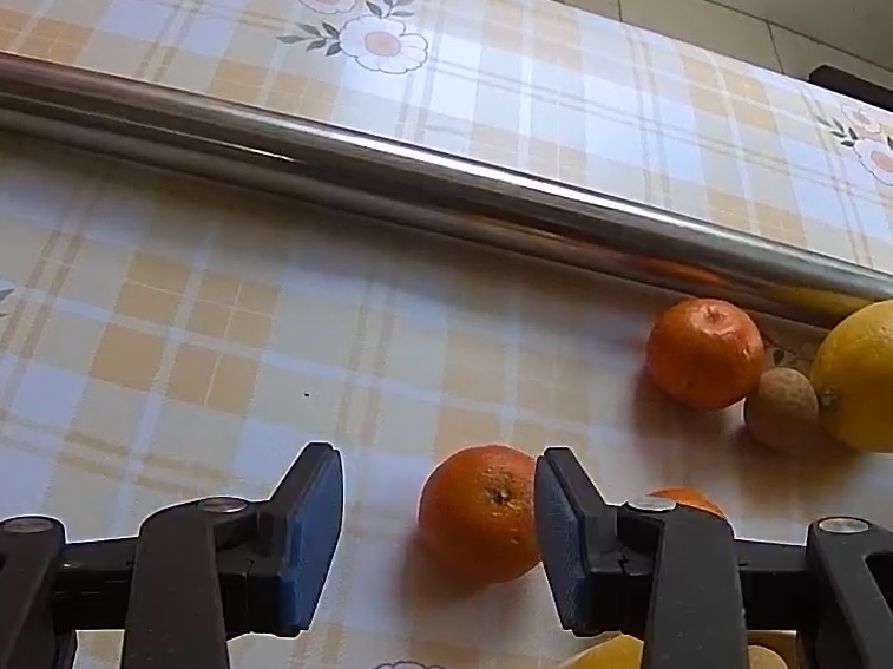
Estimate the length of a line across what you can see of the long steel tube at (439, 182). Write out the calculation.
True size ≈ 2.8 cm
Endpoints: (428, 231), (446, 153)
Size in pixels = √((446 - 428)² + (231 - 153)²) = 80 px
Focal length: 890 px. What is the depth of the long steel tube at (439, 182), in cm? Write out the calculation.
Depth = focal length · true size / size in pixels = 890 · 2.8 / 80 = 31.1 cm
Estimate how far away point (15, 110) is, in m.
0.282
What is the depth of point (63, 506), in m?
0.221
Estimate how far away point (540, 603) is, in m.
0.238
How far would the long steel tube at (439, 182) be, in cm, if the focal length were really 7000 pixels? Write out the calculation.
Depth = focal length · true size / size in pixels = 7000 · 2.8 / 80 = 245.0 cm
